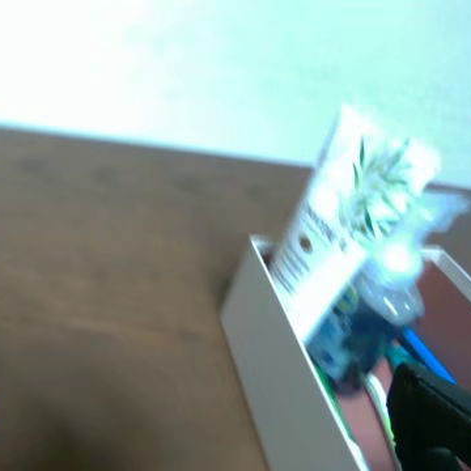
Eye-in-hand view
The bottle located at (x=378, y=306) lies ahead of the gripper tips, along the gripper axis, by 17 centimetres.
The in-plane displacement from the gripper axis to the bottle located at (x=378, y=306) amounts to 14 centimetres right and 10 centimetres down.
